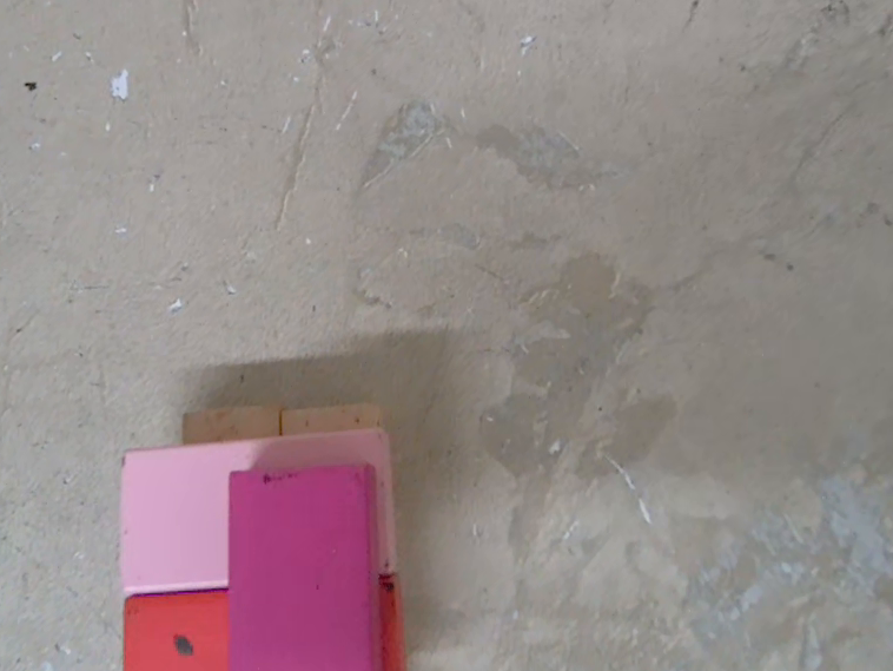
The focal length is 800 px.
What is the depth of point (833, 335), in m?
0.204
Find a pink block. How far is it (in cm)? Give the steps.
Location: (305, 584)
Edges: (230, 644), (378, 640)
Apparent span = sqrt((378 - 230)**2 + (644 - 640)**2) = 148 px
True span ~ 2.9 cm
Depth = focal length * true span / apparent span = 800 * 2.9 / 148 = 15.7 cm
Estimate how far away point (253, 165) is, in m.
0.227
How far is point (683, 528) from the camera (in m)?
0.196
